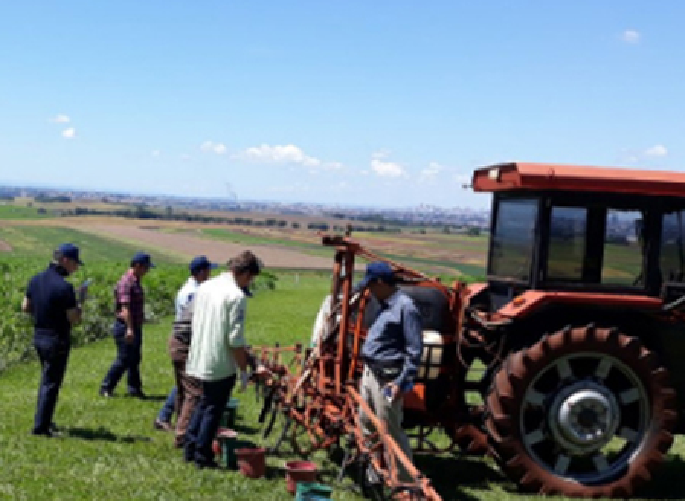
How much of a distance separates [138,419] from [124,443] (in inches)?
54.2

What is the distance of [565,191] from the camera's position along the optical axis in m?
7.86

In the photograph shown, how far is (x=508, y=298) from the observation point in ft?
27.7

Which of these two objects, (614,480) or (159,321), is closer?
(614,480)

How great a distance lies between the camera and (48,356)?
8326 millimetres

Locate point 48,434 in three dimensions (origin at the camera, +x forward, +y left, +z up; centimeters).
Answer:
(871, 305, -190)

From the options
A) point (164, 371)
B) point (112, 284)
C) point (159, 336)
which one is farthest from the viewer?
point (112, 284)

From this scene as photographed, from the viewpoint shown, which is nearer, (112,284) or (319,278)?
(112,284)

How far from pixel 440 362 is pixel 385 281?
5.20ft

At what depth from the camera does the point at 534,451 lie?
801cm

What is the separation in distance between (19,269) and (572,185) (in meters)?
28.7

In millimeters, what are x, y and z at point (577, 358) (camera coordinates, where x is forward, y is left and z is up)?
(7759, -2130, -974)

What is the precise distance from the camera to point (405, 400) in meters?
7.76

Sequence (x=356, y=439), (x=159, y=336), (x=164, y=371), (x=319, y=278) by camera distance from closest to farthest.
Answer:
(x=356, y=439) → (x=164, y=371) → (x=159, y=336) → (x=319, y=278)

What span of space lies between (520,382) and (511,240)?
1649 millimetres

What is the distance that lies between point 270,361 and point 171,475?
9.82 feet

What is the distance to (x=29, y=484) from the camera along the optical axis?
693cm

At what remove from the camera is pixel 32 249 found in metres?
67.4

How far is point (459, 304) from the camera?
321 inches

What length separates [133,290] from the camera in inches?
420

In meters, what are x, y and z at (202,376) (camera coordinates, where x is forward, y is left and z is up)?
(7.39, 1.23, -1.10)

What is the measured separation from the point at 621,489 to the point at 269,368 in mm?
3775

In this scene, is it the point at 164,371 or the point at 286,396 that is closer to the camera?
the point at 286,396
